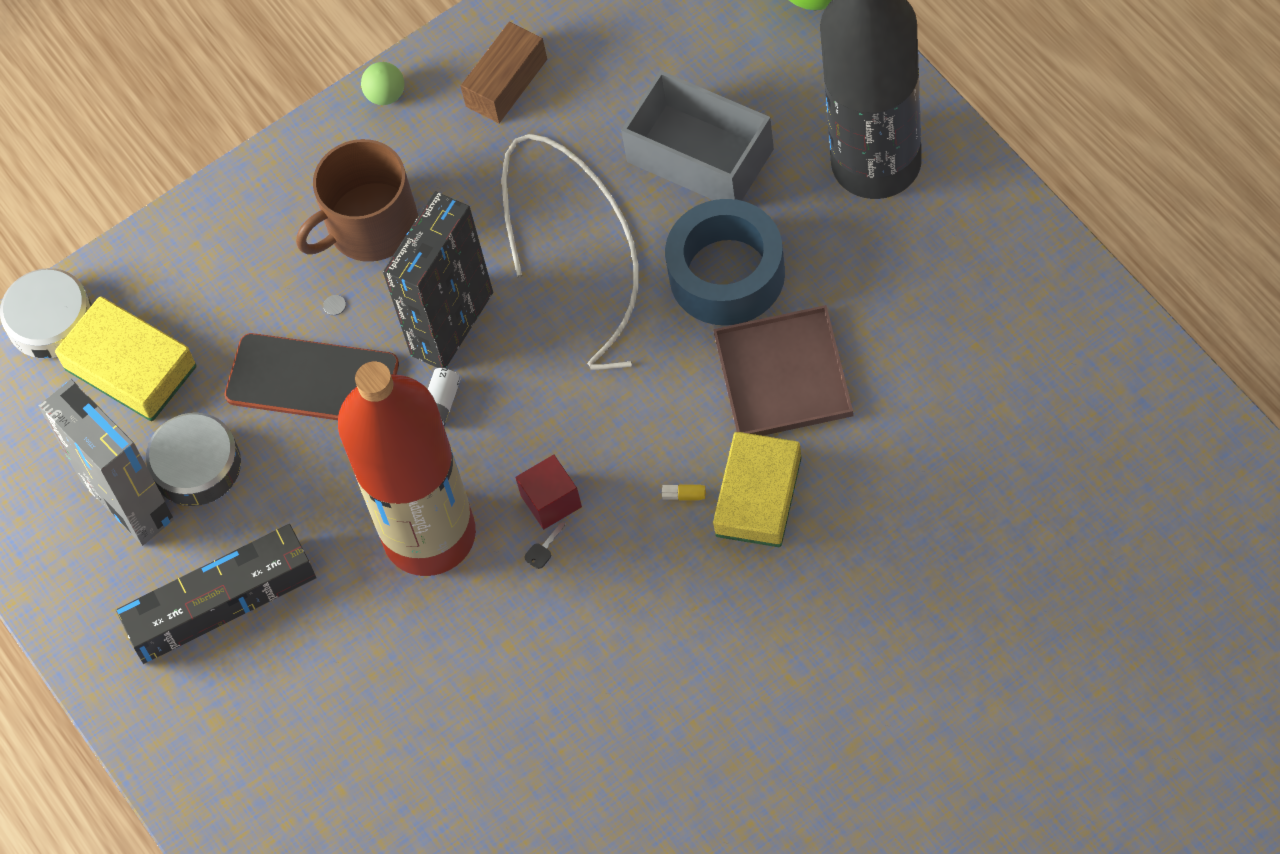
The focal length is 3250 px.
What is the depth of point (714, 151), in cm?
317.0
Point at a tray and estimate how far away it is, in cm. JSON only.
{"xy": [783, 372], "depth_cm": 305.3}
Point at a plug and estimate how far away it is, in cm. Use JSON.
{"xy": [684, 492], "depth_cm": 299.4}
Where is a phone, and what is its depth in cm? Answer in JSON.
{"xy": [297, 374], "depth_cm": 309.5}
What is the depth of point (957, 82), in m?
4.14
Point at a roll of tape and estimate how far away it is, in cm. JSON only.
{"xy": [714, 229], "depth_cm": 310.6}
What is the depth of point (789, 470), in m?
2.98
